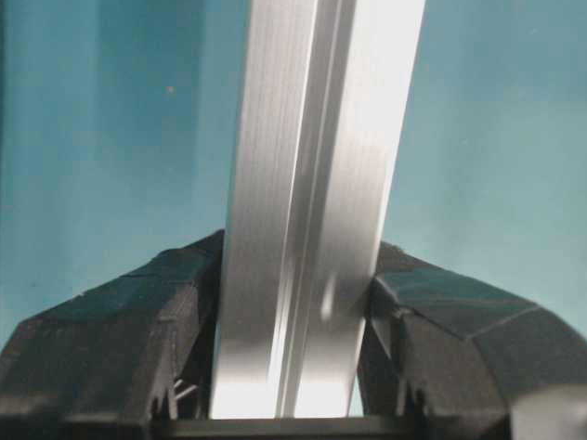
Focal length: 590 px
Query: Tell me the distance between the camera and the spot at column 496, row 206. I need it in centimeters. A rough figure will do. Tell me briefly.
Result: Around 35 centimetres.
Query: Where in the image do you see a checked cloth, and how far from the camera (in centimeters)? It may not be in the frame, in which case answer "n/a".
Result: n/a
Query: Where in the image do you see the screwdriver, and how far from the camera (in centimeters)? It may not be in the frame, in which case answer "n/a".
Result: n/a
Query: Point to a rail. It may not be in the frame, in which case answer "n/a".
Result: column 314, row 184
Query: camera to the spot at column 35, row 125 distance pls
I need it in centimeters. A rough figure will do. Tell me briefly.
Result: Estimated at 32 centimetres.
